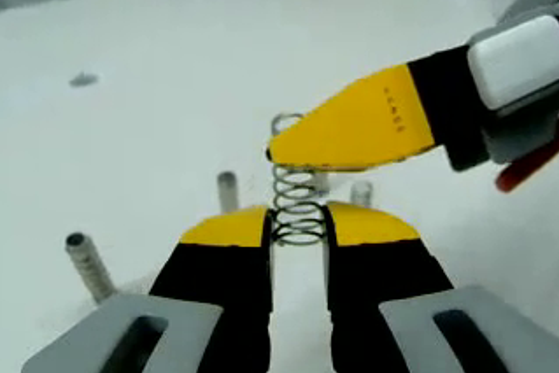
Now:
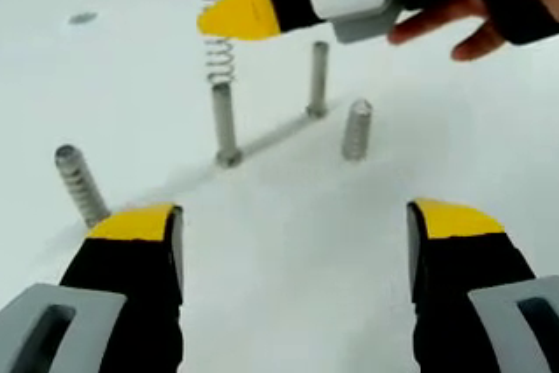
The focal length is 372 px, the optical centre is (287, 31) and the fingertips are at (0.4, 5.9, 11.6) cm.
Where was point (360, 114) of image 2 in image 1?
[361, 193]
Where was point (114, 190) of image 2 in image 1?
[120, 270]
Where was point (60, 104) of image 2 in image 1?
[62, 174]
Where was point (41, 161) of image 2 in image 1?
[46, 240]
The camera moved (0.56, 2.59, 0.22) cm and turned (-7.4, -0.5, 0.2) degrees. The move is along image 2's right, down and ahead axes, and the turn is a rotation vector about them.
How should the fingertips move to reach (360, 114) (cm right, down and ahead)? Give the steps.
In image 1: (361, 193)
Lens distortion: too large to triangulate
Estimated depth ≈ 24.4 cm
Right of the camera ≈ 4.9 cm
Down from the camera ≈ 5.7 cm
From the fingertips = (right, down, depth) - fingertips = (4.9, 5.7, 24.4) - (0.4, 5.9, 11.6) = (4.5, -0.2, 12.8) cm
Would closing now pinch that exact spot? no
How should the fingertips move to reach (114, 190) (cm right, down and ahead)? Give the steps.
In image 1: (120, 270)
Lens distortion: too large to triangulate
Estimated depth ≈ 19.8 cm
Right of the camera ≈ -10.7 cm
Down from the camera ≈ 9.9 cm
From the fingertips = (right, down, depth) - fingertips = (-10.7, 9.9, 19.8) - (0.4, 5.9, 11.6) = (-11.1, 4.0, 8.2) cm
Would closing now pinch that exact spot? no
